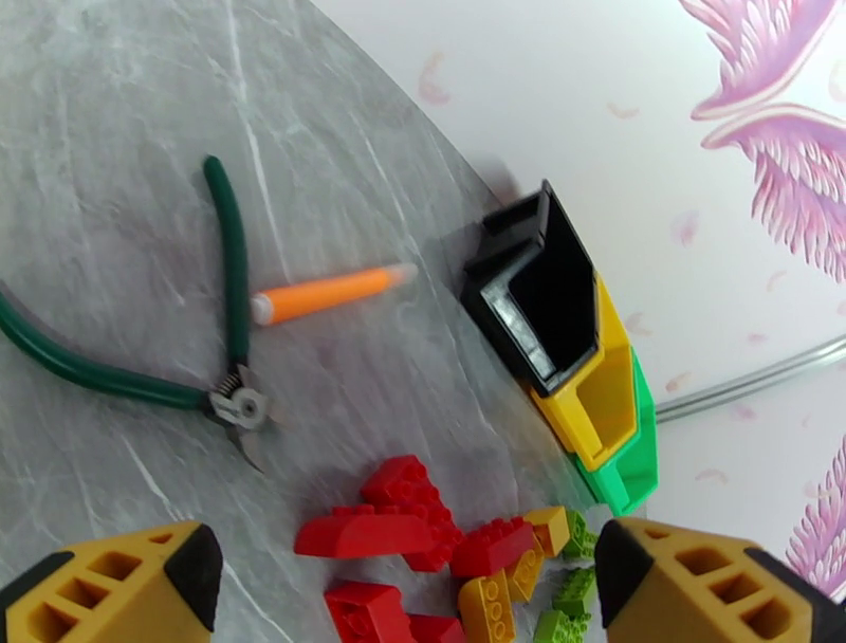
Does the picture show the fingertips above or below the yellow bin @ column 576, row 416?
below
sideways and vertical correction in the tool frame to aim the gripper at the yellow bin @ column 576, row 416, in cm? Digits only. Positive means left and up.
-15.3, -16.3
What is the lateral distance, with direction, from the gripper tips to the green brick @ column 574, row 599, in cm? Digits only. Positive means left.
-14.8
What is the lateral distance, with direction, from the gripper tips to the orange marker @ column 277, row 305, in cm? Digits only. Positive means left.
6.4
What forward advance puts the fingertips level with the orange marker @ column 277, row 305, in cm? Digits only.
12.7
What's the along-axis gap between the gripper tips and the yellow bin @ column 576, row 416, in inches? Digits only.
9.8
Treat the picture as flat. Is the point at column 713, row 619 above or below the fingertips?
below
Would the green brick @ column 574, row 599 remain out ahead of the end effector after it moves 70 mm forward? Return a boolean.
true
